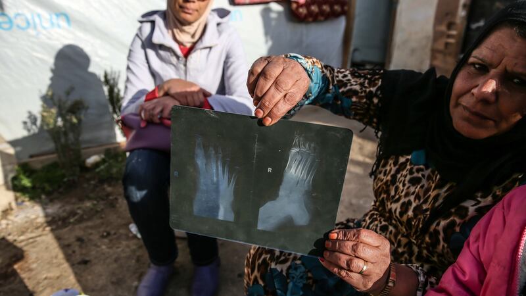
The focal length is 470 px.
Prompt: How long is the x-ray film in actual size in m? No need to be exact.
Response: 0.3 meters

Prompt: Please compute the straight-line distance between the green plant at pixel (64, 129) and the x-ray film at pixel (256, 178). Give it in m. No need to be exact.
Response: 1.3 meters

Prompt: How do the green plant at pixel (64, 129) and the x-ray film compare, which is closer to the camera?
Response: the x-ray film

